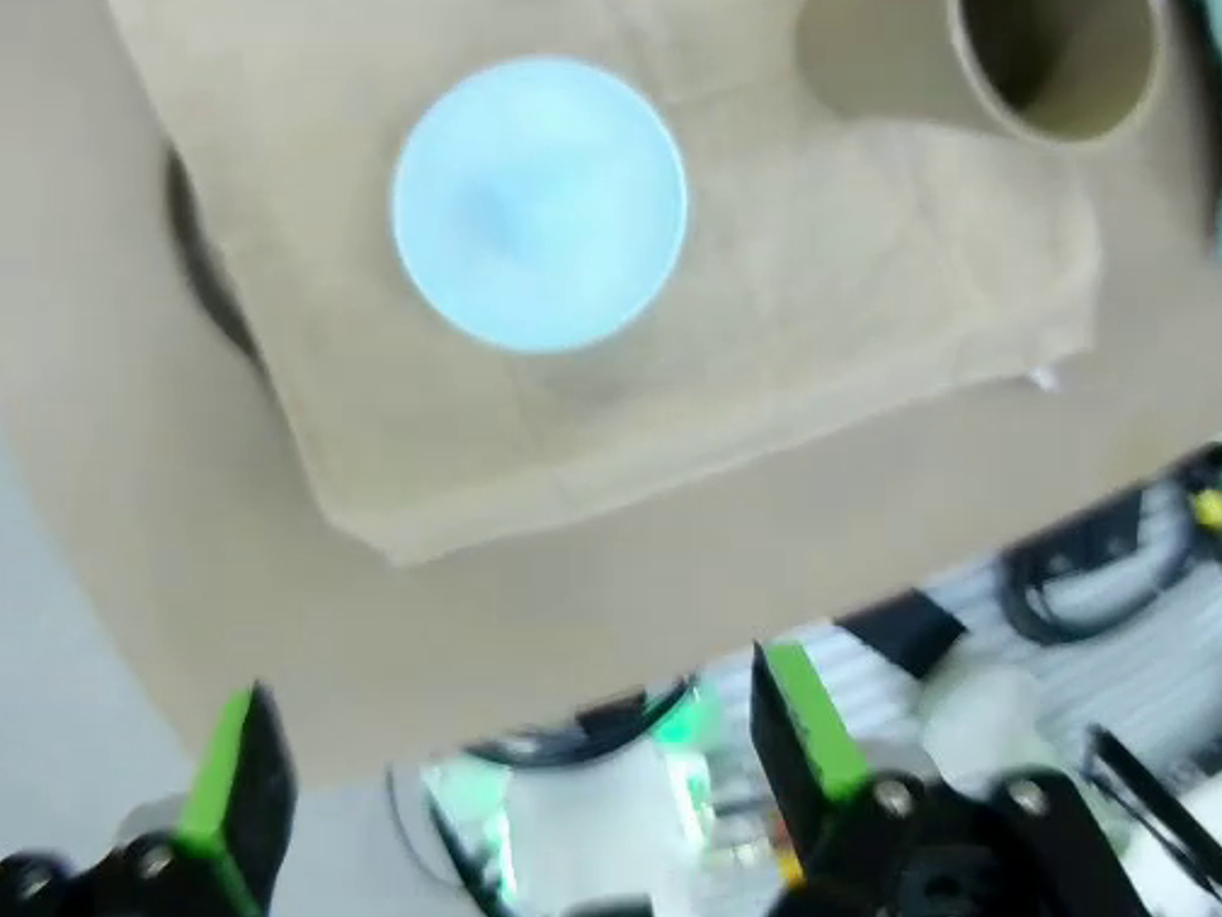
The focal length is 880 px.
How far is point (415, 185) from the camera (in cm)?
34.3
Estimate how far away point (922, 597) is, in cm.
64.1
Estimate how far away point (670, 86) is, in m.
0.375
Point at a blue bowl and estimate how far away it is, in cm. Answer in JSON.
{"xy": [539, 204], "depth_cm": 34.9}
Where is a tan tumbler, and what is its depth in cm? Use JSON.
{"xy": [1002, 13], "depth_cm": 30.0}
